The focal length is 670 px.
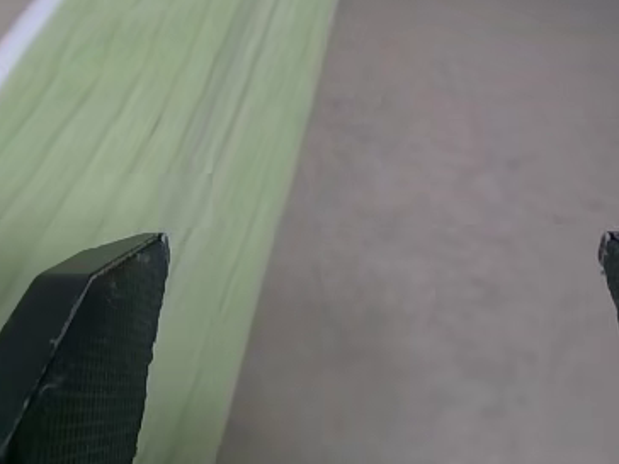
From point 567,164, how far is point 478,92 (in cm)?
4.5

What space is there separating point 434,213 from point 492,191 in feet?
0.09

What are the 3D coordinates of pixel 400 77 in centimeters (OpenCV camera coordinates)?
(3.6, -6.2, 26.4)

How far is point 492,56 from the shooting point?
282mm

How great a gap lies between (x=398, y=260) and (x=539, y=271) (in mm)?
48

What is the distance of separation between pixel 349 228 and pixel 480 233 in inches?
1.77

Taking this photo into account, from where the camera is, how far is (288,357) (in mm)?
185

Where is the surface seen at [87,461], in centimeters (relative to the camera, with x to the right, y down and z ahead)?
(-2.3, 2.4, 7.2)

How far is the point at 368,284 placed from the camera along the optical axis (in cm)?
20.4

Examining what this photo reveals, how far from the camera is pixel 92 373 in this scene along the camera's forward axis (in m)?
0.07

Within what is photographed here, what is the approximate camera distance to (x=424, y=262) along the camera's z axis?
21.2 cm

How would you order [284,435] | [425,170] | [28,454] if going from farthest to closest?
[425,170] → [284,435] → [28,454]

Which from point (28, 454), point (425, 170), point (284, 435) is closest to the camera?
point (28, 454)

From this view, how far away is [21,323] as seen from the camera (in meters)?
0.07

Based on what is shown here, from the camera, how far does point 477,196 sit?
23.3 cm

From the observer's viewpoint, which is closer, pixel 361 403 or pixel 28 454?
pixel 28 454

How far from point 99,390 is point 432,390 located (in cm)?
12.8

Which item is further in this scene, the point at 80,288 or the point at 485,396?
the point at 485,396

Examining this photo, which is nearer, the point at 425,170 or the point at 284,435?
the point at 284,435

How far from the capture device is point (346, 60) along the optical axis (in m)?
0.26

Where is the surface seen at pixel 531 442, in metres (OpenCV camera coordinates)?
(0.060, 0.057, 0.182)

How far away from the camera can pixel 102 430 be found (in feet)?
0.25
